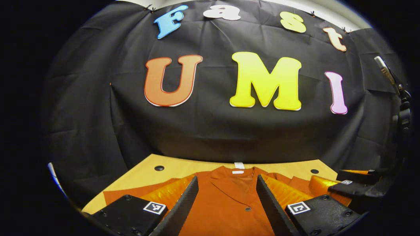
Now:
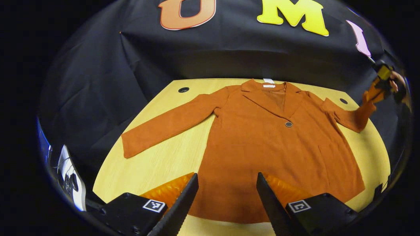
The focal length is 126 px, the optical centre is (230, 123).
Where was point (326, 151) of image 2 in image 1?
hidden
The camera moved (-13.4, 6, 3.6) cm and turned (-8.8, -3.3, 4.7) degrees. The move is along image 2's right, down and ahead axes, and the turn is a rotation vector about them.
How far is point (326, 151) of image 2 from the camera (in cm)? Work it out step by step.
Match in image 1: hidden, so can't triangulate
Estimated depth ≈ 26.6 cm
